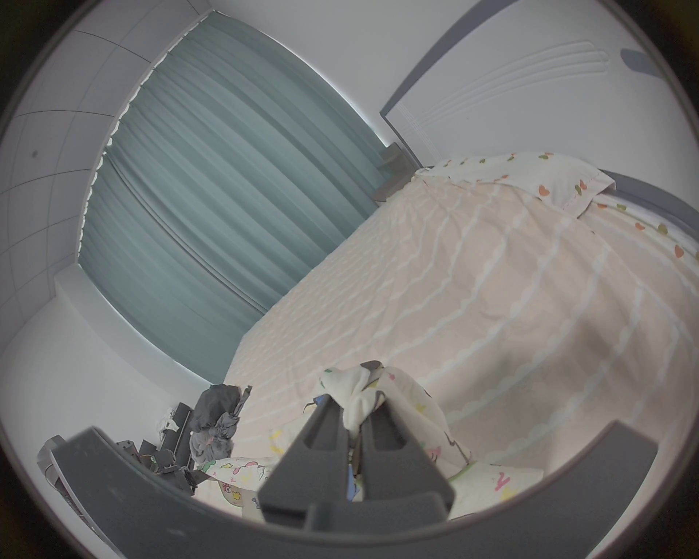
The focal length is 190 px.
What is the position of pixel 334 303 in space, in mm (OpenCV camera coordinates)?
(-57, 91, 717)

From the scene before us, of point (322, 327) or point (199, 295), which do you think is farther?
point (199, 295)

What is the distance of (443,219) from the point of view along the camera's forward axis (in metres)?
0.39

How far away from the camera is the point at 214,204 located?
122.8 centimetres

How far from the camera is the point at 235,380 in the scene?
36.81 inches

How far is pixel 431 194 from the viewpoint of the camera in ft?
1.58

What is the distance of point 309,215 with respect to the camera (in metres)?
1.40

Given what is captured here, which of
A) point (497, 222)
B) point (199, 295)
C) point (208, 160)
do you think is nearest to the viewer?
point (497, 222)

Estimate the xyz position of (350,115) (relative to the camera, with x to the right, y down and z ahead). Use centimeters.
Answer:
(1.5, -121.8, 112.1)

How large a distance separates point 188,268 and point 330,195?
143.7 cm

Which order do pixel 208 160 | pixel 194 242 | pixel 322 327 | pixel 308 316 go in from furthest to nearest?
1. pixel 194 242
2. pixel 208 160
3. pixel 308 316
4. pixel 322 327

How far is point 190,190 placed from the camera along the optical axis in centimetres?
113.5

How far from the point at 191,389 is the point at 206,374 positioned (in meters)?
0.29

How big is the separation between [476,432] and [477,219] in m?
0.34

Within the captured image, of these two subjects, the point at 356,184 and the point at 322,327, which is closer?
the point at 322,327

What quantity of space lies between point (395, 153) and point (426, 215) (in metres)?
0.94

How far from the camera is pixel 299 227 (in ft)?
4.69

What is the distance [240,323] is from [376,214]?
1.67 meters

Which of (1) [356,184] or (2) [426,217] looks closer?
(2) [426,217]

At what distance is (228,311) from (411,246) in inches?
71.71

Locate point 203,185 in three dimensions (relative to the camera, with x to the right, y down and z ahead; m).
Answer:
(-1.136, -0.738, 1.146)

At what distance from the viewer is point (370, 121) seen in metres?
1.08

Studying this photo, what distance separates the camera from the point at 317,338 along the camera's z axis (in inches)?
24.62
